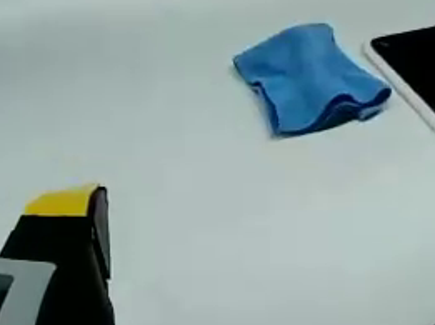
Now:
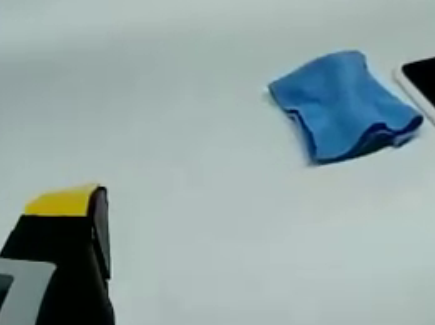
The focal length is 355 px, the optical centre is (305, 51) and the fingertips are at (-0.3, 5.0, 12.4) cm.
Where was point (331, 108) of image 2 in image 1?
[296, 80]
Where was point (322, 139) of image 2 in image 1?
[285, 111]
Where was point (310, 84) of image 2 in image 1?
[276, 56]
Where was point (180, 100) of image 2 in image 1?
[147, 77]
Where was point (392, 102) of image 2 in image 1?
[360, 75]
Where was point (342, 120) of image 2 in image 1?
[307, 92]
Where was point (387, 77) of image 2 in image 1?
[355, 51]
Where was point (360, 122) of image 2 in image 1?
[325, 94]
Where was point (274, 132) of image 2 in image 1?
[238, 106]
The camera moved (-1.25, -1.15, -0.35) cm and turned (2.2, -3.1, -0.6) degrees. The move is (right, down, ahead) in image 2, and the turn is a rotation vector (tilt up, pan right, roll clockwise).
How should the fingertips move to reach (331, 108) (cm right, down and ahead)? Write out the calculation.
Same point in image 1: (296, 80)
Lens distortion: small
With the camera's turn undone = (296, 80) rotated by (-2.2, 3.1, 0.6) degrees = (315, 94)
Parallax in x = 315 − 331 = -16 px
Pixels from centre = 315 − 305 = 10 px
Depth = (focal length × move right − pixels from centre × move ahead) / parallax = (355 × (-1.25) − 10 × (-0.35)) / (-16) = (-443.75 − (-3.5)) / (-16) = -440.25 / (-16) = 27.5 cm
Right of the camera = (x − centre x) × depth / focal length = (331 − 305) × 27.5 / 355 = 2.0 cm
Down from the camera = (y − centre y) × depth / focal length = (108 − 51) × 27.5 / 355 = 4.4 cm
From the fingertips = (right, down, depth) − fingertips = (2.0, 4.4, 27.5) − (-0.3, 5.0, 12.4) = (2.3, -0.6, 15.1) cm
Would closing now pinch that exact spot? no
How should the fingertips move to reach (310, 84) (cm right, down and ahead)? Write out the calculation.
Same point in image 1: (276, 56)
Lens distortion: small
With the camera's turn undone = (276, 56) rotated by (-2.2, 3.1, 0.6) degrees = (295, 69)
Parallax in x = 295 − 310 = -15 px
Pixels from centre = 295 − 305 = -10 px
Depth = (focal length × move right − pixels from centre × move ahead) / parallax = (355 × (-1.25) − (-10) × (-0.35)) / (-15) = (-443.75 − 3.5) / (-15) = -447.25 / (-15) = 29.8 cm
Right of the camera = (x − centre x) × depth / focal length = (310 − 305) × 29.8 / 355 = 0.4 cm
Down from the camera = (y − centre y) × depth / focal length = (84 − 51) × 29.8 / 355 = 2.8 cm
From the fingertips = (right, down, depth) − fingertips = (0.4, 2.8, 29.8) − (-0.3, 5.0, 12.4) = (0.7, -2.2, 17.4) cm
Would closing now pinch that exact spot? no
